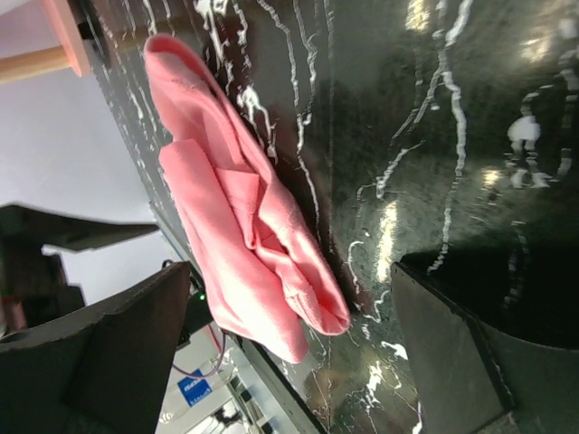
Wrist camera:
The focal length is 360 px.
- The soft salmon-pink cloth t-shirt at (268,276) — how far ahead of the fingertips along the approach axis?
- 3.4 cm
- sideways offset the soft salmon-pink cloth t-shirt at (268,276) vs gripper
- left 1.4 cm
